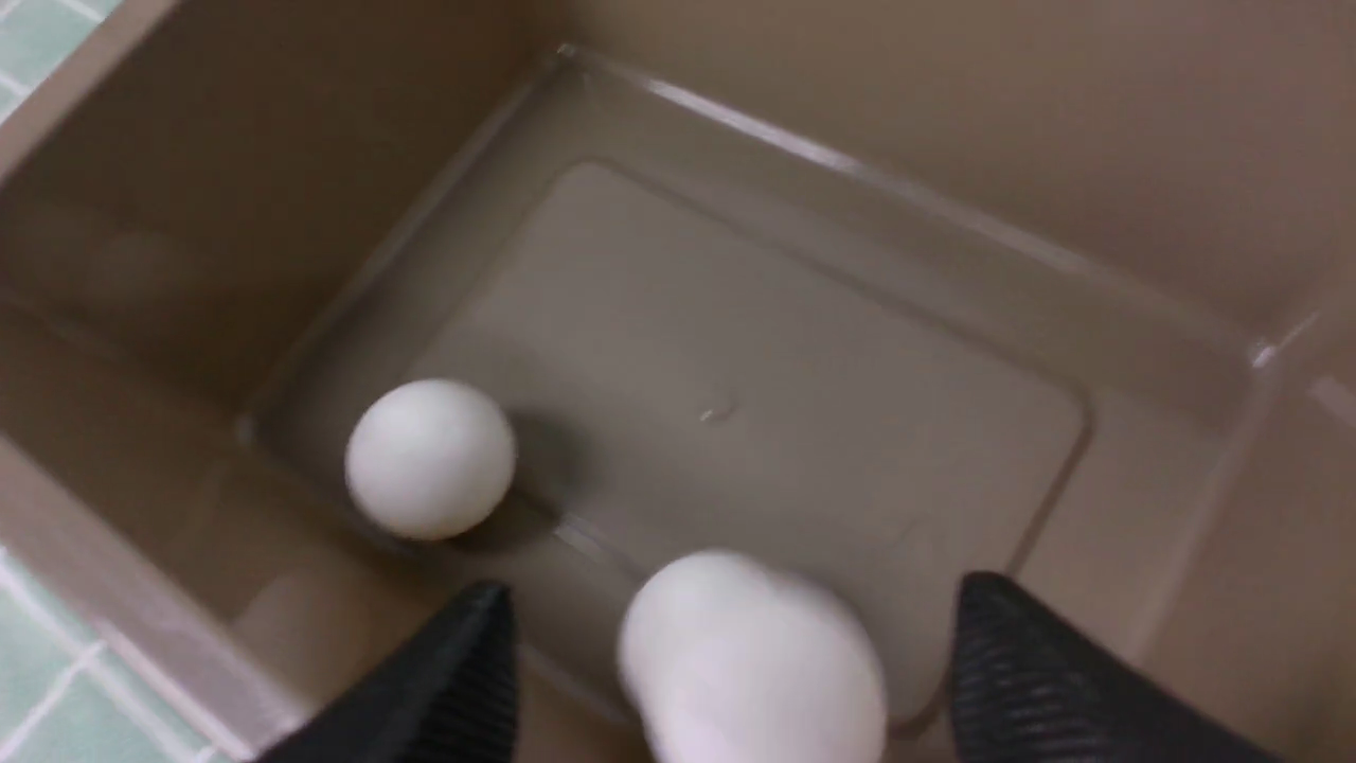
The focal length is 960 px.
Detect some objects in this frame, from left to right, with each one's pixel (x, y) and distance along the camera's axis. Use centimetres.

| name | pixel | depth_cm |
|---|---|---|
| white ball | [430, 459] | 22.6 |
| white ball | [727, 658] | 19.1 |

